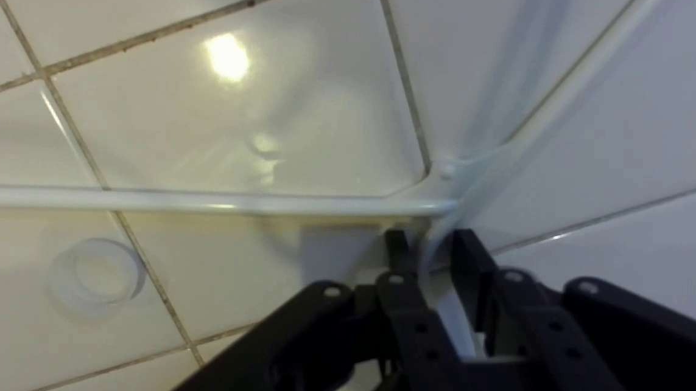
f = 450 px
From the viewpoint of this photo, point <676, 160> is 6.3in away.
From the viewpoint of this photo, point <183, 260> is 6.6in away.
In the comparison between point <18, 318> and point <315, 19>, the closer to the camera is point <315, 19>.
Point <340, 6> sits 5.5in from the camera.
Point <131, 111> is at a depth of 5.9in.
